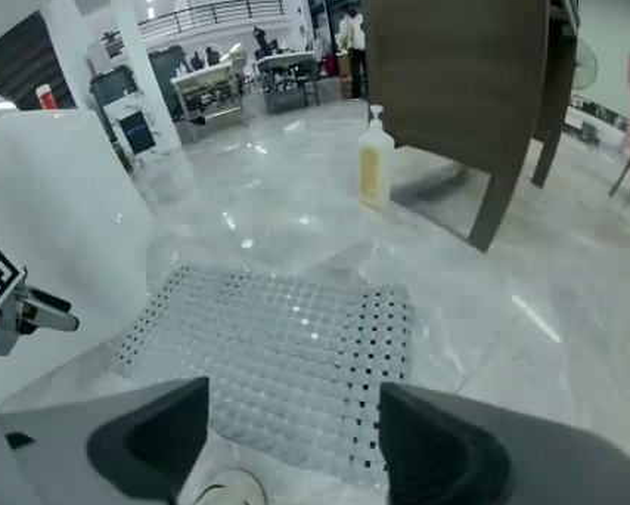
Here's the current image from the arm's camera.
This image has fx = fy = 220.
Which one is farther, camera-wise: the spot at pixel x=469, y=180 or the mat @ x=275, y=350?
The spot at pixel x=469, y=180 lies farther out.
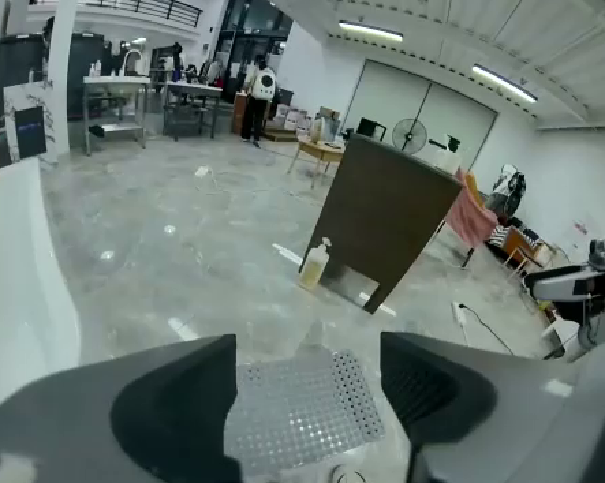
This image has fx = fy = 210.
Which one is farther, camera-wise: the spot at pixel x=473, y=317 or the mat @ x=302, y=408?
The spot at pixel x=473, y=317 lies farther out.
